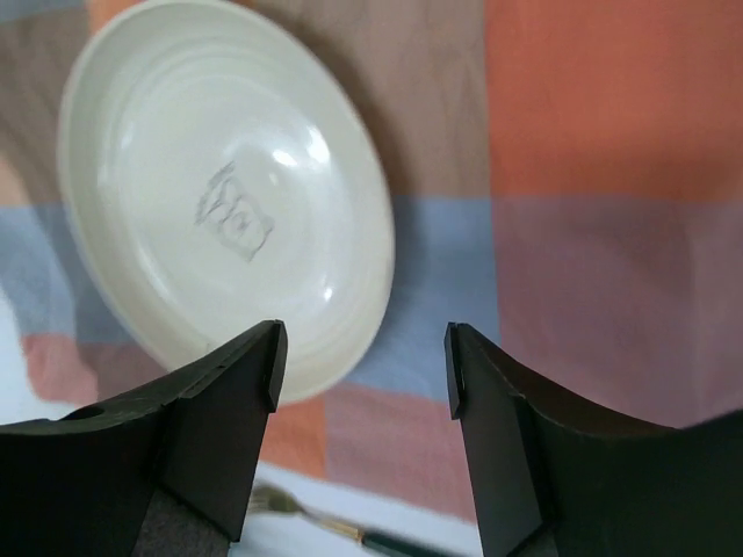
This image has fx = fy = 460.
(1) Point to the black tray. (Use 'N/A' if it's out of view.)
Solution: N/A
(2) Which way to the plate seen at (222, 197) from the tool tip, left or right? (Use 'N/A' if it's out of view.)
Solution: left
